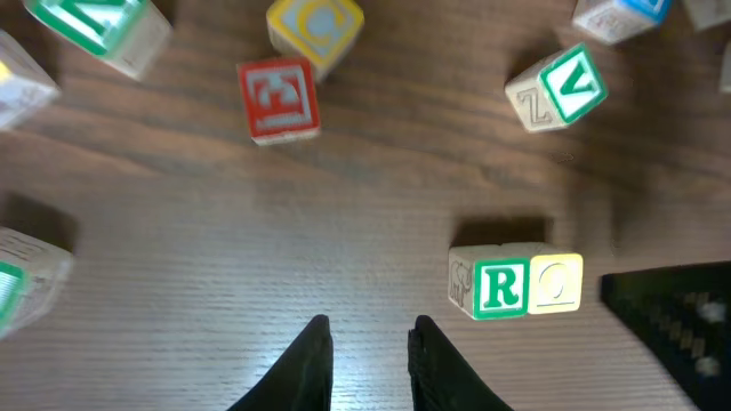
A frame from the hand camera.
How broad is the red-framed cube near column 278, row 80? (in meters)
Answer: 0.029
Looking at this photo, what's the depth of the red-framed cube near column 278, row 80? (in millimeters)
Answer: 150
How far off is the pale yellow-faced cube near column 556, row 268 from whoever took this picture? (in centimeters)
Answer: 18.5
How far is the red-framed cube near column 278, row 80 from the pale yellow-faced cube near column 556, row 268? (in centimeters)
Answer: 15.9
